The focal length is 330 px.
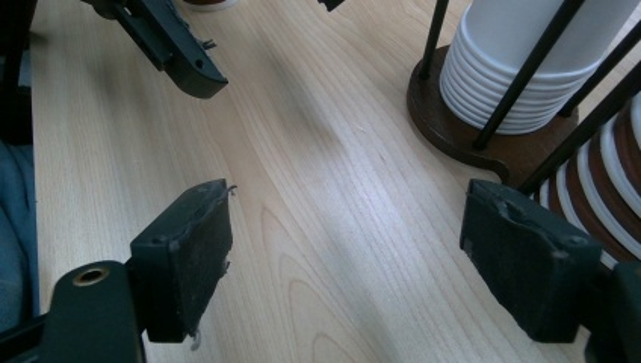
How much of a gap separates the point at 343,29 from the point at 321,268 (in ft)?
0.658

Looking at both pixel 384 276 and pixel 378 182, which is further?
pixel 378 182

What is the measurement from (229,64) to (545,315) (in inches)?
10.02

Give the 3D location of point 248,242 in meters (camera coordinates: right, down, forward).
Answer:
(-0.040, 0.035, 0.185)

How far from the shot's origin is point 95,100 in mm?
244

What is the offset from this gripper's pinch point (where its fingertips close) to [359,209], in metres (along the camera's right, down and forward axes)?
(0.014, 0.010, 0.081)

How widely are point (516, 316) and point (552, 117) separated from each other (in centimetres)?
16.9

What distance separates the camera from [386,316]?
16.3 cm

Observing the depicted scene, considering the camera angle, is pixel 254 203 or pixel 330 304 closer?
pixel 330 304

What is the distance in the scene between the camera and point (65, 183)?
0.209 meters

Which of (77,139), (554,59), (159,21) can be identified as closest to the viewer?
(159,21)

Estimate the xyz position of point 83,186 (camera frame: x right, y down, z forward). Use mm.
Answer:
(-150, 4, 208)

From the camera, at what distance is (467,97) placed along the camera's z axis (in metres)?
0.193

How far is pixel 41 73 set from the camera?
26.1 centimetres

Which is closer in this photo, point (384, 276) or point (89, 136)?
point (384, 276)

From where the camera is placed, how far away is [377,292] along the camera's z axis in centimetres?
16.9

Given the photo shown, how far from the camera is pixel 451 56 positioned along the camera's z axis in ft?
0.652

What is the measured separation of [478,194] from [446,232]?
0.104 m

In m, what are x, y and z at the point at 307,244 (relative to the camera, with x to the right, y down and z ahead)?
(-0.007, 0.035, 0.184)

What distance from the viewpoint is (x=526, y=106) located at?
17.8cm

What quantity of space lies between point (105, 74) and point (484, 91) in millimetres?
274

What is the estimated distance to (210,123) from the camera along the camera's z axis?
0.229 m

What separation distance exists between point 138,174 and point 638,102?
0.808 ft

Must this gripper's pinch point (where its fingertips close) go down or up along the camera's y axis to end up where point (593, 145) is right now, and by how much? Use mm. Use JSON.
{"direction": "up", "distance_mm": 21}

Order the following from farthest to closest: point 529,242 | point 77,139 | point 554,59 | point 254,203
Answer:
point 77,139 → point 254,203 → point 554,59 → point 529,242

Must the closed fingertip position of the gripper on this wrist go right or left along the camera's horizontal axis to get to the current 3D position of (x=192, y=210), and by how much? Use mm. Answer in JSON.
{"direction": "left", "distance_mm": 38}

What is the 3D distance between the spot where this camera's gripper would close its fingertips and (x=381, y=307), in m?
0.081
